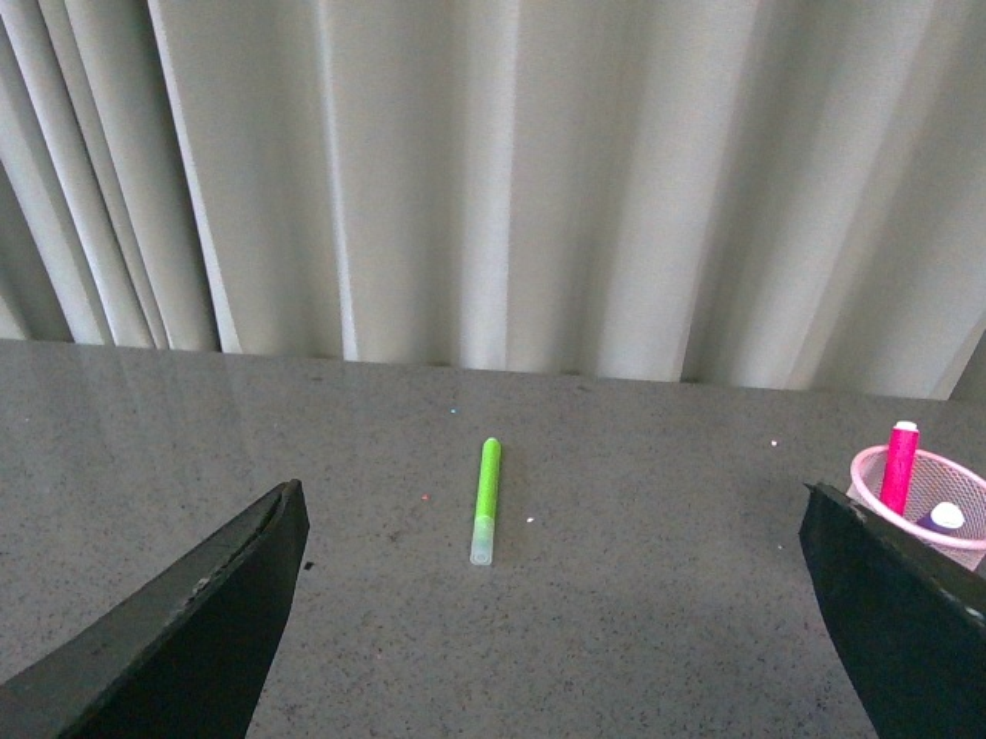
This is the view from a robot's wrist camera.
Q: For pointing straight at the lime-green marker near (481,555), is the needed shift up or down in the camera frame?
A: down
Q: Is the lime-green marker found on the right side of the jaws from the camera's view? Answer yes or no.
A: no
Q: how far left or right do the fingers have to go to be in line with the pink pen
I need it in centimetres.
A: 25.9 cm to the right
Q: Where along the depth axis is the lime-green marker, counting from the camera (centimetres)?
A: 44.4 cm
